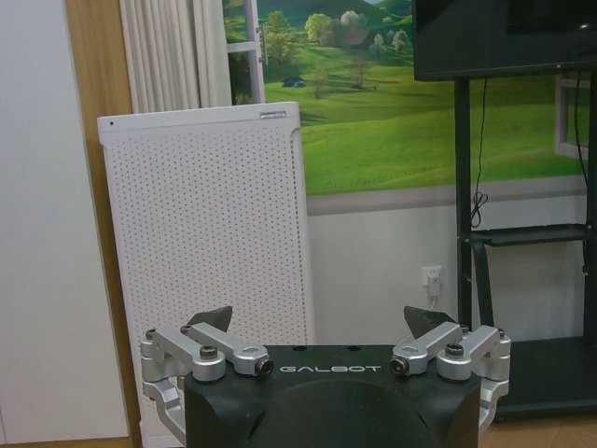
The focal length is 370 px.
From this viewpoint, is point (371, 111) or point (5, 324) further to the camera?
point (371, 111)

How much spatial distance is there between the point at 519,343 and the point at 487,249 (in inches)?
16.52

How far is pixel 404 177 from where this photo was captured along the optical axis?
59.55 inches

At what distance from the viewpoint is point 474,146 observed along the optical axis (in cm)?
148.5

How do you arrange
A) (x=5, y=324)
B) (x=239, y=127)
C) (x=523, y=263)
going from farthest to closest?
(x=523, y=263) > (x=5, y=324) > (x=239, y=127)

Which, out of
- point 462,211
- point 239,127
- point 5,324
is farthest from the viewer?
point 462,211

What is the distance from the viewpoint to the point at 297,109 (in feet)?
3.212

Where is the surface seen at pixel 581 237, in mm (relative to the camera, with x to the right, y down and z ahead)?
(956, 27, 1240)

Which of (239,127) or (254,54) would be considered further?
(254,54)

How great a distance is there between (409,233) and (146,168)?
41.33 inches

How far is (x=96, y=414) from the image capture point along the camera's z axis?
1.159 metres

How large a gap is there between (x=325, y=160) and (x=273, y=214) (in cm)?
57.0

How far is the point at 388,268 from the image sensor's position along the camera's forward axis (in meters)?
1.569

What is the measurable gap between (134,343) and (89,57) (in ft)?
2.835

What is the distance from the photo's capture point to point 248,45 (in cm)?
145.1

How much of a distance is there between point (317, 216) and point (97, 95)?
89.0cm

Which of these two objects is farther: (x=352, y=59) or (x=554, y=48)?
(x=352, y=59)

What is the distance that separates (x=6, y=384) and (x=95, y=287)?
449 millimetres

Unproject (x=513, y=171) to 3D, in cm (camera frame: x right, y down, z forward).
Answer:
(87.3, -24.0, 149.8)

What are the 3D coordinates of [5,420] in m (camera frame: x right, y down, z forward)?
(-0.950, 0.613, 1.172)

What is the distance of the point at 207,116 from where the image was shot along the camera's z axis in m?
0.992

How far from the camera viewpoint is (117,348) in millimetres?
1129

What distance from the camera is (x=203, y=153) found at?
3.298 ft
